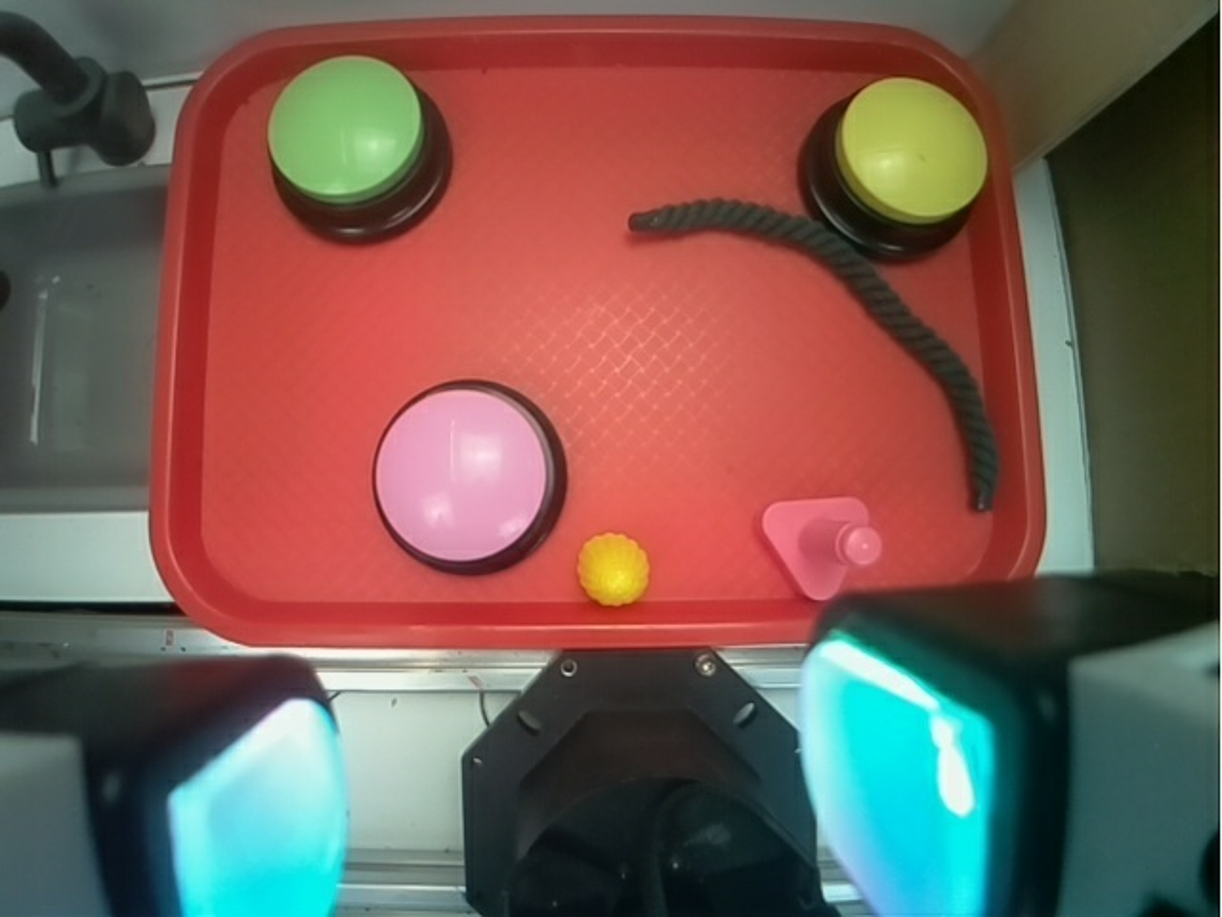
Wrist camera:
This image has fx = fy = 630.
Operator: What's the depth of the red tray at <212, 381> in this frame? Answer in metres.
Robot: 0.291
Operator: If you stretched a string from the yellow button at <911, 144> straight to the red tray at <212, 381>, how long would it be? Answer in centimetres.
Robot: 33.7
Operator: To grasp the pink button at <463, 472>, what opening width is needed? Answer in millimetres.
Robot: 79
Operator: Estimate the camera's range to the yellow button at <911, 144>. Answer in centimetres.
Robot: 26.8
